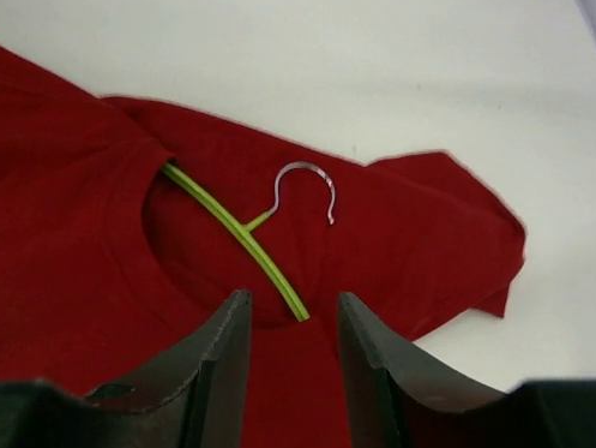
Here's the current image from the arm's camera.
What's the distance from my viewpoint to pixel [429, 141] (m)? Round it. 0.43 m
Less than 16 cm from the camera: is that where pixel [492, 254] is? no
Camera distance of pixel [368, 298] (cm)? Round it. 33 cm
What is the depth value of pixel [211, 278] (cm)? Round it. 30 cm
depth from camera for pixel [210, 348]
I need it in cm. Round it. 9 cm
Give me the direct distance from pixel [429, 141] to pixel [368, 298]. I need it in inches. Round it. 7 in
